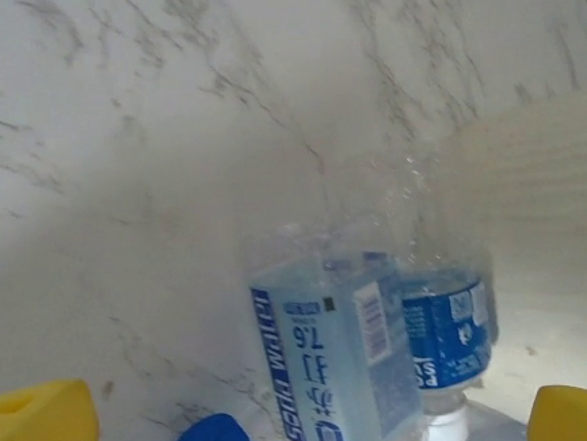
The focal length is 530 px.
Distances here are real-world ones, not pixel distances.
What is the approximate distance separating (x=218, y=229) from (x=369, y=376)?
0.091 meters

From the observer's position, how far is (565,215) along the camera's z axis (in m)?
0.254

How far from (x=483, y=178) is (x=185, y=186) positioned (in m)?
0.172

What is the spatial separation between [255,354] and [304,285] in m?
0.057

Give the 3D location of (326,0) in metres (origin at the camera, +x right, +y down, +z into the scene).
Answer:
(0.017, -0.117, 0.287)

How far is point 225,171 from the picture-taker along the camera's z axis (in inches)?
9.55

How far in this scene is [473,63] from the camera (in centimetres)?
37.9

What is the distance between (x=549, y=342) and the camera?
26.1 centimetres

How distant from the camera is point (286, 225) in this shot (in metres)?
0.263

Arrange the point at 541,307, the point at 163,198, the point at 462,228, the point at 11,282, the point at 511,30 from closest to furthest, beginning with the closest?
1. the point at 11,282
2. the point at 163,198
3. the point at 541,307
4. the point at 462,228
5. the point at 511,30

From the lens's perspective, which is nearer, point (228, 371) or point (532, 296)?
point (228, 371)

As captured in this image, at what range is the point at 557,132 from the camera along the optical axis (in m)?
0.282

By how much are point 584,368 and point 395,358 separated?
10.2 centimetres

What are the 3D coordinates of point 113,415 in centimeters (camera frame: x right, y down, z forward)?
(-7.0, 7.6, 20.4)

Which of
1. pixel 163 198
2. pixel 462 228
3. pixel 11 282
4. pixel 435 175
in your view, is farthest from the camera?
pixel 435 175

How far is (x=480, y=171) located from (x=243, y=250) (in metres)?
0.151

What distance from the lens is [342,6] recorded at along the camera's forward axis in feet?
0.969

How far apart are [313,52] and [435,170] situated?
0.115 metres

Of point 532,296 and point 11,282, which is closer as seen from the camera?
point 11,282

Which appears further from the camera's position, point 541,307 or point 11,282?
point 541,307

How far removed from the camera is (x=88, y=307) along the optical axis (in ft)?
0.659

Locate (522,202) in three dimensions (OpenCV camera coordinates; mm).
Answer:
(120, -9, 275)

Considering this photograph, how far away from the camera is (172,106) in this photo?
227 mm
